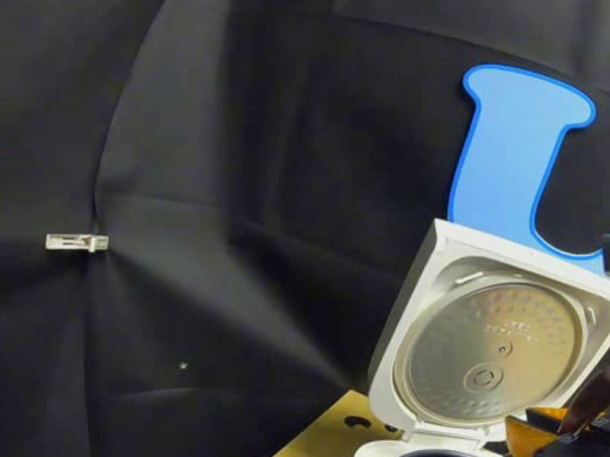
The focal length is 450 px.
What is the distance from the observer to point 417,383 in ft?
1.31

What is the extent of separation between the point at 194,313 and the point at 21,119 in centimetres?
43.7

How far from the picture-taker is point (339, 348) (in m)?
0.71

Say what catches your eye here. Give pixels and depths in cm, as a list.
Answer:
- small metal clip (76, 242): 54.9 cm

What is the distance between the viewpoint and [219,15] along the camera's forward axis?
620mm

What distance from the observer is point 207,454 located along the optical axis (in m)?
0.73

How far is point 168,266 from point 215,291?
0.09 metres

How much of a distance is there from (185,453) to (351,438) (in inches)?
13.34

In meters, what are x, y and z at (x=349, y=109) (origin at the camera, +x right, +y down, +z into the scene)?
(0.056, -0.190, 0.594)

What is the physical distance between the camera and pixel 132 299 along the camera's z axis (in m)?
0.65

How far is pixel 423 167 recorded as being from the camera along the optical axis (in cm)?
56.1

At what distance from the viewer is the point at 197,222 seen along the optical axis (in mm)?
685

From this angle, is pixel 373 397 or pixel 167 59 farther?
pixel 167 59

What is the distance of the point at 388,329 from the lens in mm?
384

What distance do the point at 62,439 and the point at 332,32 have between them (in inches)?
31.70

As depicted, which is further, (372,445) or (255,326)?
(255,326)

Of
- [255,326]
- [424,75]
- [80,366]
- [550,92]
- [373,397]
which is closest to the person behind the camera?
[373,397]

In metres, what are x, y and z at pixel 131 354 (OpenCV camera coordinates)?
(-0.290, 0.218, 0.658)
